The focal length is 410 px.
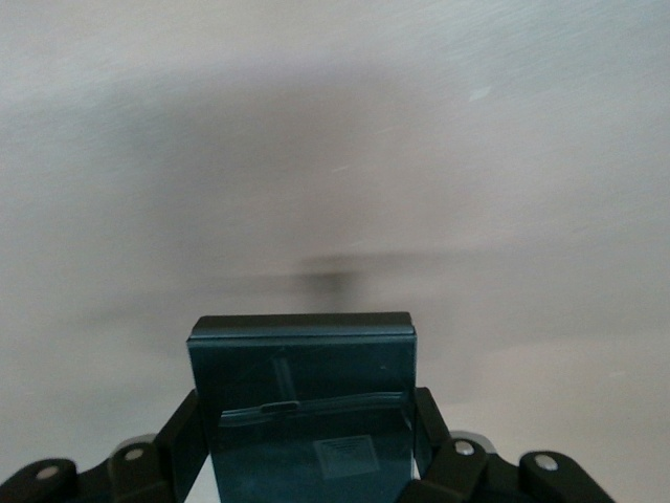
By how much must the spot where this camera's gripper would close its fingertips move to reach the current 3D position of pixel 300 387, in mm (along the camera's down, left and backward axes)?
(-18, 1, 38)

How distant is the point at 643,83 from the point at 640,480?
0.208m

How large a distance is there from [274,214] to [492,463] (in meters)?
0.114

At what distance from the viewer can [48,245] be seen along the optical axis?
17.6 cm

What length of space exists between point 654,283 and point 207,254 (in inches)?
7.51

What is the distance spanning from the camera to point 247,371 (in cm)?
12.5

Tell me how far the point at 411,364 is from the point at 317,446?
0.042 m

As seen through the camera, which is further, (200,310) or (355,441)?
(200,310)

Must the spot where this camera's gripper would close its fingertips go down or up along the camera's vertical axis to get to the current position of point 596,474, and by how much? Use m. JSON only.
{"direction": "down", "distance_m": 0.061}

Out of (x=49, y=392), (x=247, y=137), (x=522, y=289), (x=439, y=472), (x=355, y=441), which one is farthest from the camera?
(x=49, y=392)

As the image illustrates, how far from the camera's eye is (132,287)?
0.183 meters

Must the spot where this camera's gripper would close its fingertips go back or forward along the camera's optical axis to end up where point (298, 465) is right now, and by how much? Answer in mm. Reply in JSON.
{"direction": "back", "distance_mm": 29}

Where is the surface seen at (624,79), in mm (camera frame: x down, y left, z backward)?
(-60, -99, -138)

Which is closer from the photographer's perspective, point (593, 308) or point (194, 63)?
point (194, 63)

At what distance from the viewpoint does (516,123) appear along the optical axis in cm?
14.6

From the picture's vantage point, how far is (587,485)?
9.2 cm

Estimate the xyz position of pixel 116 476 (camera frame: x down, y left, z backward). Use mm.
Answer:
(55, 54, -98)

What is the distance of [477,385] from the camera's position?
0.646 ft

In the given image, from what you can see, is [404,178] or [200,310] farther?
[200,310]

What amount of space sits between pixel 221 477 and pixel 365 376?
63 millimetres

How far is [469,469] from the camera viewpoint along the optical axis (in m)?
0.099

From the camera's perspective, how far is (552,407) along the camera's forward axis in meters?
0.201

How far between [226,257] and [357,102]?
0.083 m

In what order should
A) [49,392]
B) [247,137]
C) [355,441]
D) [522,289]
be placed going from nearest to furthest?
[355,441], [247,137], [522,289], [49,392]

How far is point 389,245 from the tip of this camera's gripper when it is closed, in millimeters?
71

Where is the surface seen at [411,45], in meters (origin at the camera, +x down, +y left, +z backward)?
(-0.071, -0.025, -0.137)

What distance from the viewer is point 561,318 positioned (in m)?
0.179
